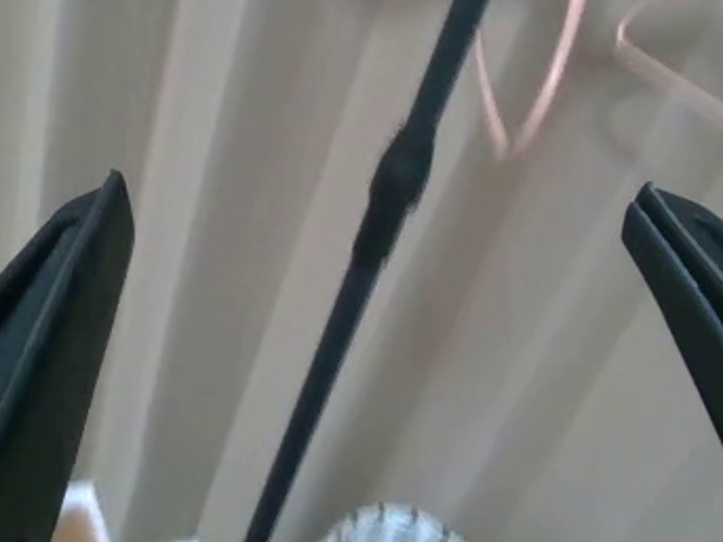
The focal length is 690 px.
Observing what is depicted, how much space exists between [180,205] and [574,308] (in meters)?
0.418

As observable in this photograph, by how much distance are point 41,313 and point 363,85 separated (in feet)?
1.850

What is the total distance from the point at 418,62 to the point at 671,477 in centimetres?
52.4

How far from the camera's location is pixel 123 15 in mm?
672

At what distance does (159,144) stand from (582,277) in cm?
45.6

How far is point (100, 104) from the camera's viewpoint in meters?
0.716

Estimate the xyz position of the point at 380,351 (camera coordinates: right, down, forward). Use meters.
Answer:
(0.021, 0.086, 0.759)

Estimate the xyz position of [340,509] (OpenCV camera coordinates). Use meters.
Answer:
(-0.028, 0.309, 0.910)

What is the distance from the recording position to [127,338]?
34.12 inches

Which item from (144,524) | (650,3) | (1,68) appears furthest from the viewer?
(144,524)

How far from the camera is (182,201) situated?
2.366 ft

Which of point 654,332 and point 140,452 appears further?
point 140,452

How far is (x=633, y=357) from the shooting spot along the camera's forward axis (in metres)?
0.705

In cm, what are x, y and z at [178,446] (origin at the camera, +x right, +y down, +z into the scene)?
(-24.5, 23.2, 91.9)

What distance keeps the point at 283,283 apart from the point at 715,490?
52.5 centimetres

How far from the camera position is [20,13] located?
67.2 centimetres

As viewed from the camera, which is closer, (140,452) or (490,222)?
(490,222)

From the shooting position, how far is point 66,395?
135mm

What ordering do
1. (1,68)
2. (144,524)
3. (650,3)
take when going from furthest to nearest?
(144,524) > (1,68) > (650,3)

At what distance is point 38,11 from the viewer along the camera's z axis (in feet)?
2.133

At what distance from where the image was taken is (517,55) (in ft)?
1.920

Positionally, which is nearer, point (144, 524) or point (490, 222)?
point (490, 222)

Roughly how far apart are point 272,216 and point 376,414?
261 millimetres
